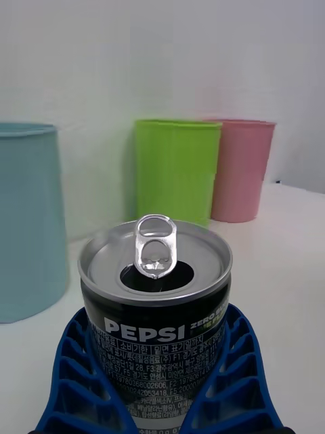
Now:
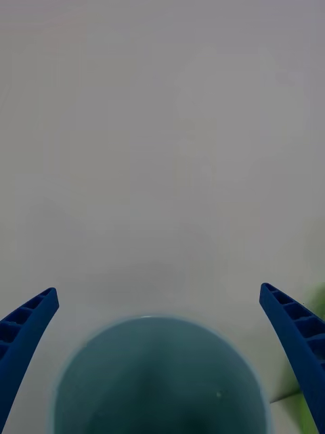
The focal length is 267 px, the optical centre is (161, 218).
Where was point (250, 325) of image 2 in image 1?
[84, 150]
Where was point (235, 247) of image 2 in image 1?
[51, 73]
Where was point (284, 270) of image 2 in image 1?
[99, 102]
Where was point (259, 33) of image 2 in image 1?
out of view
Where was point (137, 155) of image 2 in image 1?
out of view
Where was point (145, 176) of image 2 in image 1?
out of view
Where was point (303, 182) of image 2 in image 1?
[94, 24]
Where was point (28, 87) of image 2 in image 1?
out of view
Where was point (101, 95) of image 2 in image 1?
out of view
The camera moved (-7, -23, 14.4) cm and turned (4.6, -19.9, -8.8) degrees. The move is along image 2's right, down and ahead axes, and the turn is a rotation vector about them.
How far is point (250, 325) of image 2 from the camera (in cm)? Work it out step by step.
Match in image 1: (84, 150)
Lens distortion: small
With the camera's turn undone = (84, 150) rotated by (-4.6, 19.9, 8.8) degrees = (188, 171)
Disparity in y = 171 − 325 = -154 px
Pixels from centre = 171 − 218 = -47 px
Depth = (focal length × move down − pixels from centre × move ahead) ÷ disparity = (267 × (-23) − (-47) × 14.4) ÷ (-154) = (-6141 − (-676.8)) ÷ (-154) = -5464.2 ÷ (-154) = 35.5 cm
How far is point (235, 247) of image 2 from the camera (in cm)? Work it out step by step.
Match in image 1: (51, 73)
Lens distortion: small
With the camera's turn undone = (51, 73) rotated by (-4.6, 19.9, 8.8) degrees = (170, 101)
Disparity in y = 101 − 247 = -146 px
Pixels from centre = 101 − 218 = -117 px
Depth = (focal length × move down − pixels from centre × move ahead) ÷ disparity = (267 × (-23) − (-117) × 14.4) ÷ (-146) = (-6141 − (-1684.8)) ÷ (-146) = -4456.2 ÷ (-146) = 30.5 cm
